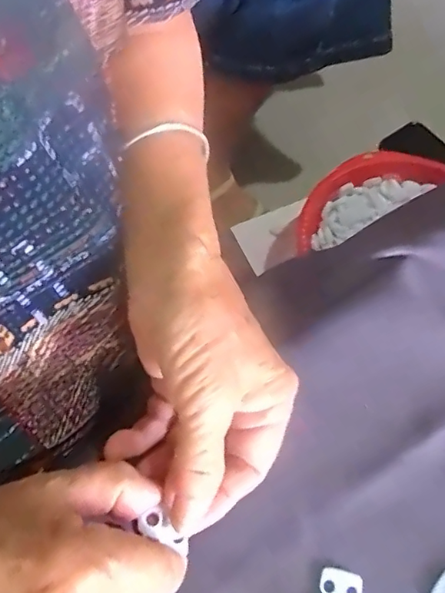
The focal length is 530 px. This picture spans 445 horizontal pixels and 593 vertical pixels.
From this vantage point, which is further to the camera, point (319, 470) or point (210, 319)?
point (319, 470)

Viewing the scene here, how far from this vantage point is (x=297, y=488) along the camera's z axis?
26.4 centimetres

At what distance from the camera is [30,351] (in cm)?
25.8

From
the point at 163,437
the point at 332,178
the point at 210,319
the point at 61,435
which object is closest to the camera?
the point at 210,319

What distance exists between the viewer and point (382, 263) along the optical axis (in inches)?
12.85

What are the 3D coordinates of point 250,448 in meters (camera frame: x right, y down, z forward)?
(0.012, 0.068, 0.238)

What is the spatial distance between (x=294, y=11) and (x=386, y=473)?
22.32 inches

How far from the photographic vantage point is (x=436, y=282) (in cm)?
30.4

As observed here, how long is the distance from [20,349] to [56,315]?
0.024 metres

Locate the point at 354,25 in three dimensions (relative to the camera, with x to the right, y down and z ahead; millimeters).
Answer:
(165, -340, 668)

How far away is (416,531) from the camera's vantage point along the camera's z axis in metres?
0.254

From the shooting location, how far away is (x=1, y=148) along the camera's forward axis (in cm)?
18.3

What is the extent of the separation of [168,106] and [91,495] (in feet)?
0.621

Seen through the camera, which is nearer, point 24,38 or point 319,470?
point 24,38

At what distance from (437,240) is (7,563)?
273 millimetres

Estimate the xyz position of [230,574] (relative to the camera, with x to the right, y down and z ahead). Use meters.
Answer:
(0.003, 0.127, 0.242)

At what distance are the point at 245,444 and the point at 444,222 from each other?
189 millimetres

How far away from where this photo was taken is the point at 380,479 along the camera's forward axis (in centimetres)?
26.6

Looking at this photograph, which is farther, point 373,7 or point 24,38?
point 373,7

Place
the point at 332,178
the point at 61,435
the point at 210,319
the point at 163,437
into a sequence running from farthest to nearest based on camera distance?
the point at 332,178
the point at 61,435
the point at 163,437
the point at 210,319

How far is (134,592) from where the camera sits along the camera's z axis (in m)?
0.179

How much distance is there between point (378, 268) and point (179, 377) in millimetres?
167

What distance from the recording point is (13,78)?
0.599 ft
